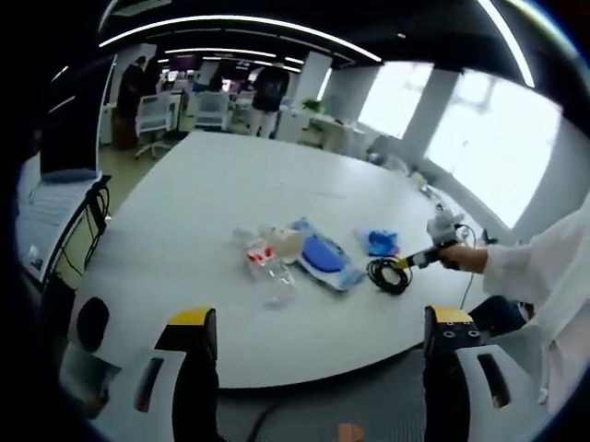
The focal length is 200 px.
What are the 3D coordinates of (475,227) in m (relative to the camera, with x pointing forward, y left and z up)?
(1.215, -1.329, 0.000)

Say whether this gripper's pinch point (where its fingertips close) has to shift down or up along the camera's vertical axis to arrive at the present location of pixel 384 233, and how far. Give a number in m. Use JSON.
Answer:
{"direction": "up", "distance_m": 0.033}

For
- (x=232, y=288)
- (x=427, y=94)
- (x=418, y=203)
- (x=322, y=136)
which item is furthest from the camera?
(x=322, y=136)

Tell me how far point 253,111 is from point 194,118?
0.883 meters

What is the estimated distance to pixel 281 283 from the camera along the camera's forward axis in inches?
14.27

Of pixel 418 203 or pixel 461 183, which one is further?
pixel 461 183

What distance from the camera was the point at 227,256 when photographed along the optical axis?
1.195ft

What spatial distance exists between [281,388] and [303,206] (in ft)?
1.605

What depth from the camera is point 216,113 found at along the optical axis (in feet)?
6.921

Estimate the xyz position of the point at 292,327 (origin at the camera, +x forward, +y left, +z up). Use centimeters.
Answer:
(29.6, 3.7, -16.7)

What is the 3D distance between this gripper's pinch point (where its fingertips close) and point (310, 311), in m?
0.231

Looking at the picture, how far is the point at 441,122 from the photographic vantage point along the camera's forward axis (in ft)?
7.052

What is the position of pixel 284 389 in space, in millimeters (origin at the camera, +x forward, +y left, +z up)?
(210, 44, -237)

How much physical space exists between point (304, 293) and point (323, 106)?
12.401ft

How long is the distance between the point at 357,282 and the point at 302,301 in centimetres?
13.9

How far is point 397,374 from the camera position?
0.261m

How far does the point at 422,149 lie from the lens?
253.2 cm

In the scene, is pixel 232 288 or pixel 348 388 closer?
pixel 348 388

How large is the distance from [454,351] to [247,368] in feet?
0.883

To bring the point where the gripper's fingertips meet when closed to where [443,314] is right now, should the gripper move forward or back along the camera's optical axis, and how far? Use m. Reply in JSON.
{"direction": "back", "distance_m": 0.033}

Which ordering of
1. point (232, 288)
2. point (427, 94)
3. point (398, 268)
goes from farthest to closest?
point (427, 94), point (398, 268), point (232, 288)

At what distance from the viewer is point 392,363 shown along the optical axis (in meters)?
0.280

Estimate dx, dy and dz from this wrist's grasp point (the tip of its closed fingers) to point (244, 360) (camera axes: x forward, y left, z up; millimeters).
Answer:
(101, 100, -145)

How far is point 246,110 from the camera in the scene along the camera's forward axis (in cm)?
266.9

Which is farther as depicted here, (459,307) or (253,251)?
(459,307)

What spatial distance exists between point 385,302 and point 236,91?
364.3 centimetres

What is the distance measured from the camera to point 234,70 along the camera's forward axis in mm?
2244
